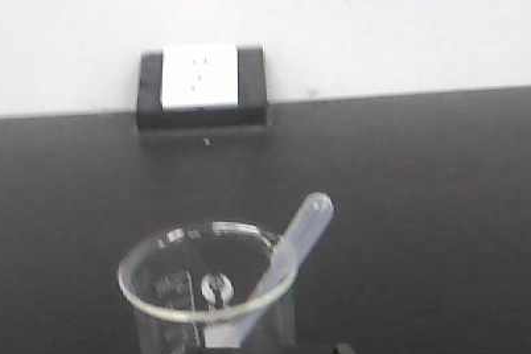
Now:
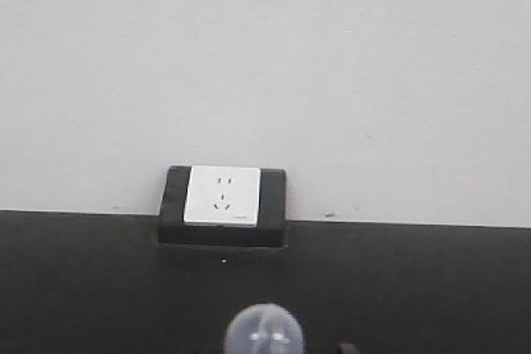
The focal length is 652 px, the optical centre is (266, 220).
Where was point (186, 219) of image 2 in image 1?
[165, 105]
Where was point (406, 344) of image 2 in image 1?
[395, 194]
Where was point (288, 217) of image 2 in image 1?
[269, 94]
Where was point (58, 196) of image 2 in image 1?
[31, 95]
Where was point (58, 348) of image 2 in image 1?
[43, 225]
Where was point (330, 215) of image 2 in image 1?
[312, 91]
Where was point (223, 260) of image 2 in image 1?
[207, 143]
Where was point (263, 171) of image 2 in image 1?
[240, 48]
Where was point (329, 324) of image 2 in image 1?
[317, 184]
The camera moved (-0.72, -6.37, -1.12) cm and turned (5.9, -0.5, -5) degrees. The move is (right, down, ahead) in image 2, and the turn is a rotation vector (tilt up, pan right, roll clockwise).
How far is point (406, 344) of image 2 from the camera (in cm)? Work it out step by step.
In image 1: (395, 194)
Lens distortion: small
Without the rotation = (395, 194) rotated by (-5.9, 0.5, 5) degrees = (400, 273)
Parallax in y = 273 - 344 = -71 px
Pixels from centre = 273 - 220 = 53 px
Depth = (focal length * move down - pixels from centre * move ahead) / parallax = (652 * (-6.37) - 53 * (-1.12)) / (-71) = (-4153.24 - (-59.36)) / (-71) = -4093.88 / (-71) = 57.7 cm
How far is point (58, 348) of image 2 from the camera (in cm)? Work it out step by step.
In image 1: (43, 225)
Lens distortion: small
Without the rotation = (43, 225) rotated by (-5.9, 0.5, 5) degrees = (46, 273)
Parallax in y = 273 - 348 = -75 px
Pixels from centre = 273 - 220 = 53 px
Depth = (focal length * move down - pixels from centre * move ahead) / parallax = (652 * (-6.37) - 53 * (-1.12)) / (-75) = (-4153.24 - (-59.36)) / (-75) = -4093.88 / (-75) = 54.6 cm
